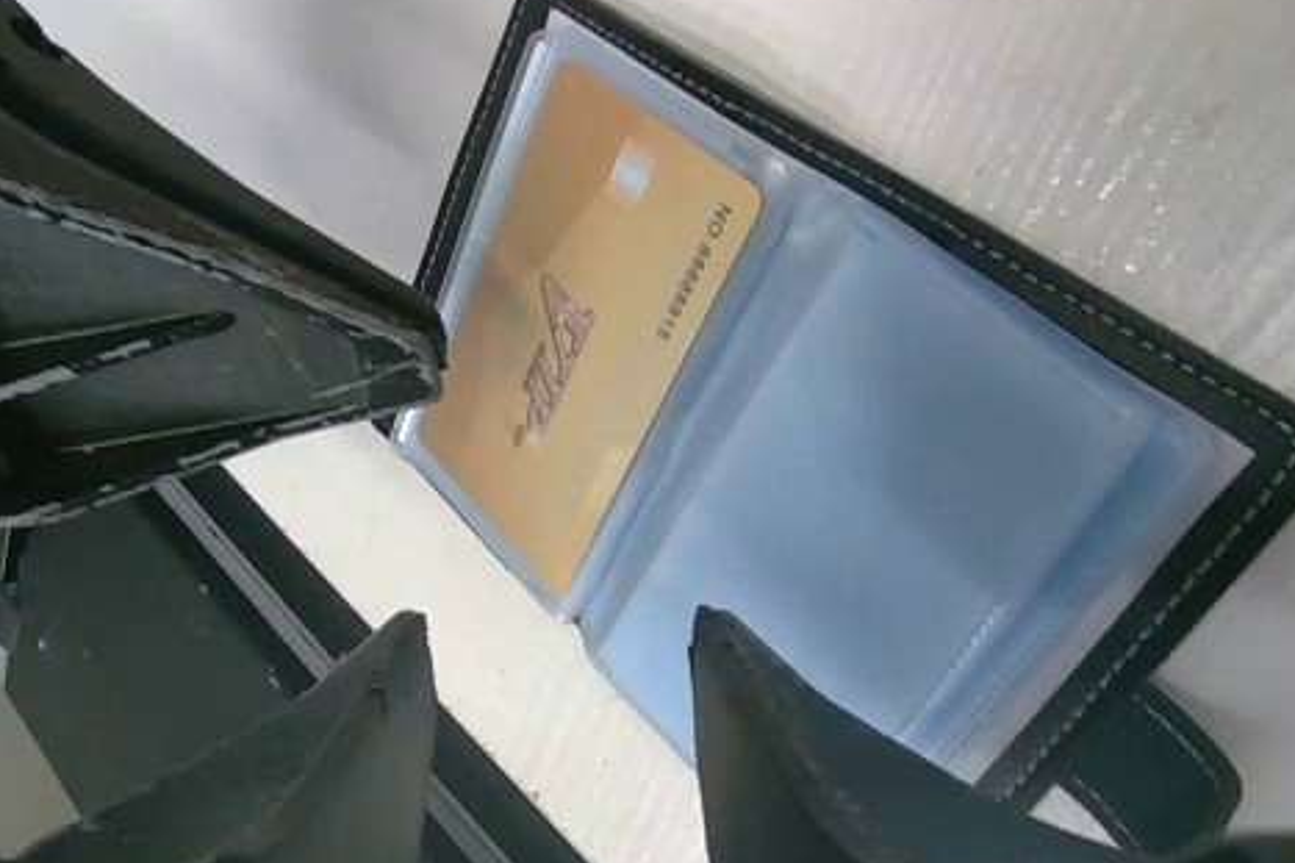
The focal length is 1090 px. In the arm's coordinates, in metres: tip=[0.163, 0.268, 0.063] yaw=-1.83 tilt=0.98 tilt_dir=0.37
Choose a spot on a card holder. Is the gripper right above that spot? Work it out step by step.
Card holder: pixel (766, 387)
Where the gripper would land: (738, 581)
Offset right in the image ≈ 0.005 m
Offset up in the image ≈ 0.032 m
Image right, in the arm's axes = (cos(yaw), sin(yaw)) = (cos(-1.83), sin(-1.83)) = (-0.256, -0.967)
Image up, in the arm's axes = (-sin(yaw), cos(yaw)) = (0.967, -0.256)
Move = offset right × image right + offset up × image up = 0.005 × (-0.256, -0.967) + 0.032 × (0.967, -0.256) = (0.030, -0.013) m
New position = tip + move = (0.163, 0.268) + (0.030, -0.013) = (0.193, 0.255) m
Length of the move = √(0.030² + (-0.013)²) = 0.033 m
Lined up (within 0.02 m)? 0.033 ≥ 0.02, so no
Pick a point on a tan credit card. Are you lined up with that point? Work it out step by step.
Tan credit card: pixel (622, 226)
Where the gripper would land: (738, 581)
Offset right in the image ≈ -0.024 m
Offset up in the image ≈ 0.060 m
Image right, in the arm's axes = (cos(yaw), sin(yaw)) = (cos(-1.83), sin(-1.83)) = (-0.256, -0.967)
Image up, in the arm's axes = (-sin(yaw), cos(yaw)) = (0.967, -0.256)
Move = offset right × image right + offset up × image up = -0.024 × (-0.256, -0.967) + 0.060 × (0.967, -0.256) = (0.064, 0.008) m
New position = tip + move = (0.163, 0.268) + (0.064, 0.008) = (0.227, 0.276) m
Length of the move = √(0.064² + 0.008²) = 0.064 m
Lined up (within 0.02 m)? 0.064 ≥ 0.02, so no
